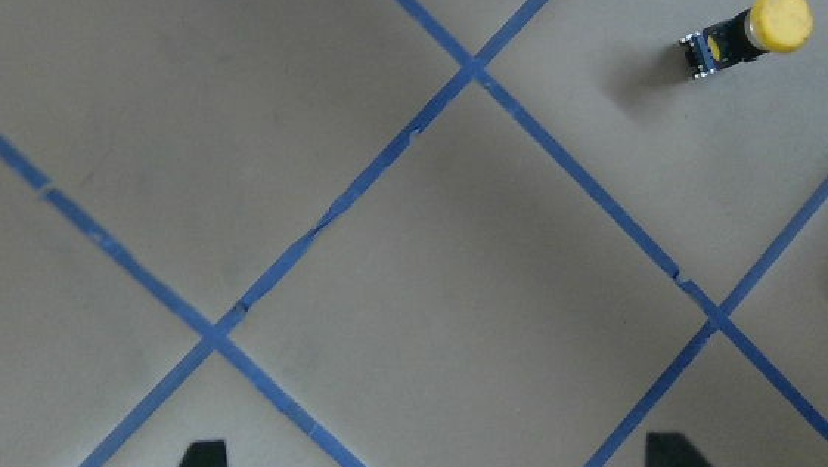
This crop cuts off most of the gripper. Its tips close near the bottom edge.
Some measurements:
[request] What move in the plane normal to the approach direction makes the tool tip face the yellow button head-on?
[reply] Right 223 mm, up 139 mm
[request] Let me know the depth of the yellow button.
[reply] 400 mm
